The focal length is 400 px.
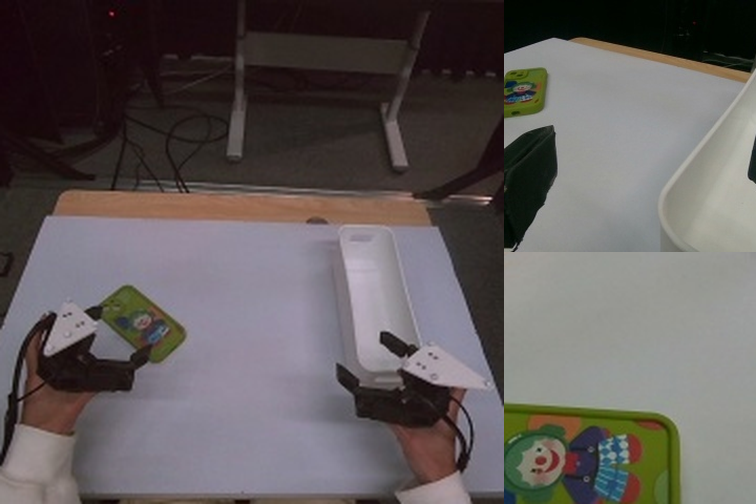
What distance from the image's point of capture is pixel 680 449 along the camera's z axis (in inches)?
9.04

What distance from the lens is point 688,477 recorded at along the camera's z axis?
0.22 m

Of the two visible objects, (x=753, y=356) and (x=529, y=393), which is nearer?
(x=529, y=393)

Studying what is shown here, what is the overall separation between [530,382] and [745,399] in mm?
139

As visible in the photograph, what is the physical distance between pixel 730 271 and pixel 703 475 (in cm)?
21.6

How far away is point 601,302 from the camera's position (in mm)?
328

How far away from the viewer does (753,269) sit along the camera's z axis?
0.37m

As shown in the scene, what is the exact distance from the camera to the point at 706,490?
0.695 feet

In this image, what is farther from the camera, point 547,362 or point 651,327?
point 651,327

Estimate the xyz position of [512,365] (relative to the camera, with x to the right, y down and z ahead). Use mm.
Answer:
(-81, -8, 273)

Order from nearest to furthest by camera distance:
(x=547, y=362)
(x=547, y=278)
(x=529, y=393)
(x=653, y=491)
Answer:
(x=653, y=491) → (x=529, y=393) → (x=547, y=362) → (x=547, y=278)

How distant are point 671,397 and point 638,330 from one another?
70 millimetres

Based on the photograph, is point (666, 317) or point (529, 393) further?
point (666, 317)

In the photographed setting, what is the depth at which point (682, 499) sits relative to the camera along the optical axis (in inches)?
8.17

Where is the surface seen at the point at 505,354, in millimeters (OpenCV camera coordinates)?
(-88, -16, 281)

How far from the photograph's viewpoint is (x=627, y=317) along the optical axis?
31.4cm

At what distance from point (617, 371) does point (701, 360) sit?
59mm

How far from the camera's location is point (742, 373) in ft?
0.90

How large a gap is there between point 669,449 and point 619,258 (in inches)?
8.78

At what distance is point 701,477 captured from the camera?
217mm

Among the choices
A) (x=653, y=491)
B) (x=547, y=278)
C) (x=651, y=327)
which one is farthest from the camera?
(x=547, y=278)

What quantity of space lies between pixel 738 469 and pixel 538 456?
10.8 cm

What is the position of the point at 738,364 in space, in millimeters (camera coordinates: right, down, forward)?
(75, -9, 280)
